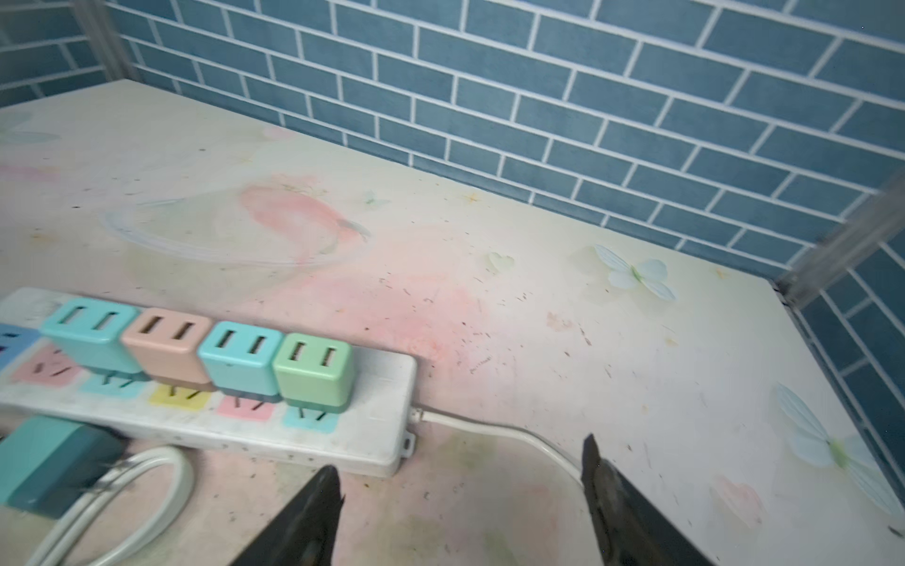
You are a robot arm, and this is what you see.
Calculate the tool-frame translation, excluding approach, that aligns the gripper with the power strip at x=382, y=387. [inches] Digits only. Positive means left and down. (2.2, 2.9)
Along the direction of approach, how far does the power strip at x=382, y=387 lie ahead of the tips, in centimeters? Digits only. 12.1
